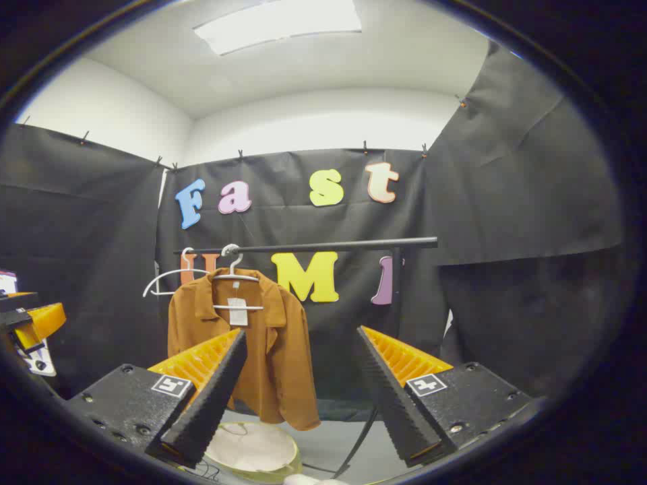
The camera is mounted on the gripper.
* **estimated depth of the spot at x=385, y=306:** 106 centimetres
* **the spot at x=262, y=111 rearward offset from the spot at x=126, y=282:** 93 centimetres
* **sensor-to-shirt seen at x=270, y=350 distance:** 52 centimetres
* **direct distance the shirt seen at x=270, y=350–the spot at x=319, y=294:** 58 centimetres
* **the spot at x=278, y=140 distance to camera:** 167 centimetres
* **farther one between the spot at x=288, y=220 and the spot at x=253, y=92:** The spot at x=253, y=92
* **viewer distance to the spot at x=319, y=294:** 108 centimetres
